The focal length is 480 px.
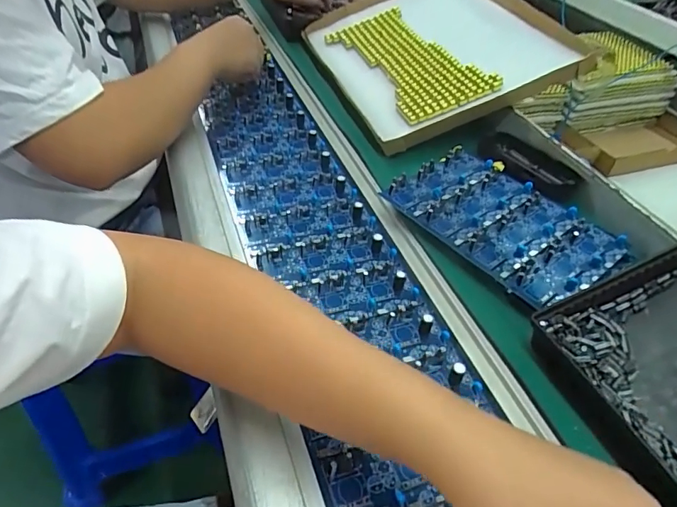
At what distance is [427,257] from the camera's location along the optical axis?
1.392ft

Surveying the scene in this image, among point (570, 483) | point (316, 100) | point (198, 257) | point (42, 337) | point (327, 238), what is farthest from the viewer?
point (316, 100)

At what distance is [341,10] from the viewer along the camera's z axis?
2.169 feet

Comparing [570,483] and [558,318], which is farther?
[558,318]

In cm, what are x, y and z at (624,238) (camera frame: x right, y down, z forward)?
(25.1, -1.3, 41.8)

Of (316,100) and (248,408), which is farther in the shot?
(316,100)

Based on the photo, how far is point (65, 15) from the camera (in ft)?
1.693

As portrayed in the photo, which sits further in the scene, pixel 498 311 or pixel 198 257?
pixel 498 311

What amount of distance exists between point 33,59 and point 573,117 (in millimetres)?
694

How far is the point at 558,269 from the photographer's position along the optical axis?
1.299 feet

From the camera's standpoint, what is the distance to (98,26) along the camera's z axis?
24.72 inches

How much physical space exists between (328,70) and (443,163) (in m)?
0.242

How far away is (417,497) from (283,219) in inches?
10.47

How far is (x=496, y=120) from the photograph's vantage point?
526 millimetres

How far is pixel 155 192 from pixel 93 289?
45.8 cm

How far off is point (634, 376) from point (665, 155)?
533 millimetres

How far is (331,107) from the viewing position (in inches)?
22.78

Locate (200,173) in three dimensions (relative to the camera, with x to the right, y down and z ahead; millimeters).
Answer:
(-140, -82, 482)

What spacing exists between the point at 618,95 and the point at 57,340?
2.505 ft

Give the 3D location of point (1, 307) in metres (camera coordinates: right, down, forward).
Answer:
(-0.152, 0.024, 0.214)

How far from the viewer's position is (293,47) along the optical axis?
0.665 m

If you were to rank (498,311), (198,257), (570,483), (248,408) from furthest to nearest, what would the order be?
(498,311) → (248,408) → (198,257) → (570,483)

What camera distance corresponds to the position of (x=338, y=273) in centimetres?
41.5
